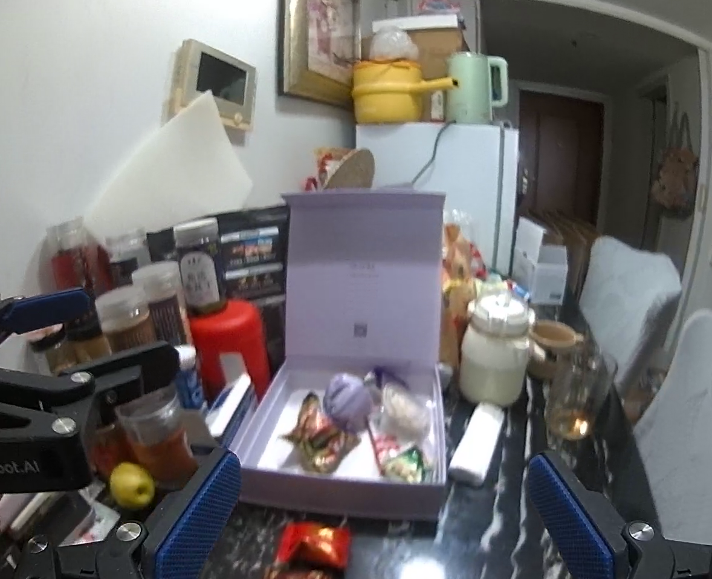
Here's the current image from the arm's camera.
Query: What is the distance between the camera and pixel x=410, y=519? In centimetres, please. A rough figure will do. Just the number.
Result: 32
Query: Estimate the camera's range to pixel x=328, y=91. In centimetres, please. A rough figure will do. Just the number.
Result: 100
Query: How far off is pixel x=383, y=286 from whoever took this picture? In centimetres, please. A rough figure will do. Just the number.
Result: 52
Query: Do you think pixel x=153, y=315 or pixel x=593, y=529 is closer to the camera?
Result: pixel x=593, y=529
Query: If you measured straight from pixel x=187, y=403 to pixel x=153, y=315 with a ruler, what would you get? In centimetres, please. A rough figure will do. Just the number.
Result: 11
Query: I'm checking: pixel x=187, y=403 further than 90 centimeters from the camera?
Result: no
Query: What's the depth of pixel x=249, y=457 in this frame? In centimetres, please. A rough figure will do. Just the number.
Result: 38
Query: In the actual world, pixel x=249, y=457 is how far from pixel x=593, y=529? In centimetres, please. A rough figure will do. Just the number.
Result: 39
